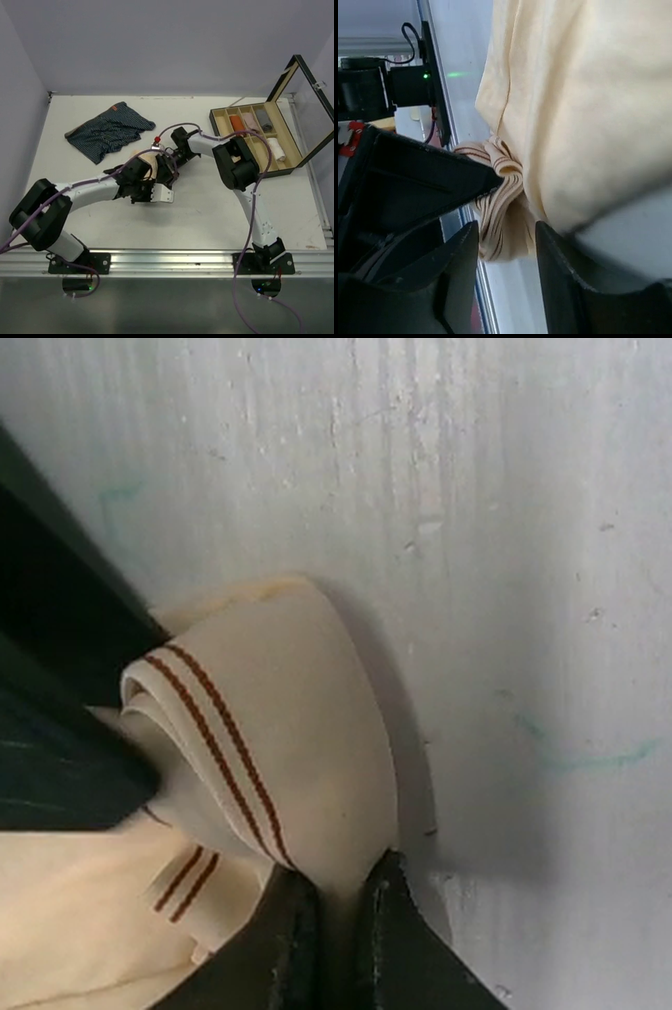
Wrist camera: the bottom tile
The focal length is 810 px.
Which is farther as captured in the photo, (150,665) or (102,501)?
(102,501)

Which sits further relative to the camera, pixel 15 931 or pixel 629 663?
pixel 15 931

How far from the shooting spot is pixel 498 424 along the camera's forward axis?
126 millimetres

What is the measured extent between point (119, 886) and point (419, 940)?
86 mm

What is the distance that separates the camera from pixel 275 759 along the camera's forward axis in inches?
5.01

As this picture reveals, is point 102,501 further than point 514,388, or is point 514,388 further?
point 102,501

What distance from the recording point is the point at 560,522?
0.127 metres

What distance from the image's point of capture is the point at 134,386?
142 mm

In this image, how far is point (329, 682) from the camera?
13.6 centimetres

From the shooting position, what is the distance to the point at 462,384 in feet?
0.414

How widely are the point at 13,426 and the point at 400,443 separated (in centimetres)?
7.0

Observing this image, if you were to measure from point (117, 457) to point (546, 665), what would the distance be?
8.2 centimetres

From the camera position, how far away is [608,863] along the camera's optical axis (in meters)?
0.139

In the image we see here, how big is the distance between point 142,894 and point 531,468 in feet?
0.355

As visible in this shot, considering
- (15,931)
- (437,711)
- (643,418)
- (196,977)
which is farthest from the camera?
(15,931)

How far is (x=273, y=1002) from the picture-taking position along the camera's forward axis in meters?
0.079

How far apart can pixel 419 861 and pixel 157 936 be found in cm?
5.8

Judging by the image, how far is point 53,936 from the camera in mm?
172

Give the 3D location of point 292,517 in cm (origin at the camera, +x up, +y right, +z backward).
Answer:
(2.6, -0.7, -14.0)

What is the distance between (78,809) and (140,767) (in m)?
0.011

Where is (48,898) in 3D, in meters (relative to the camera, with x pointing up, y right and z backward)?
(-0.047, -0.059, -0.169)

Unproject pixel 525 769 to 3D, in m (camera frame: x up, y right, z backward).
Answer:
(-0.017, 0.033, -0.139)

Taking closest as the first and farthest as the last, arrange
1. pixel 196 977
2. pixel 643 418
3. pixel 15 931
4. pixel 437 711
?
pixel 196 977, pixel 643 418, pixel 437 711, pixel 15 931
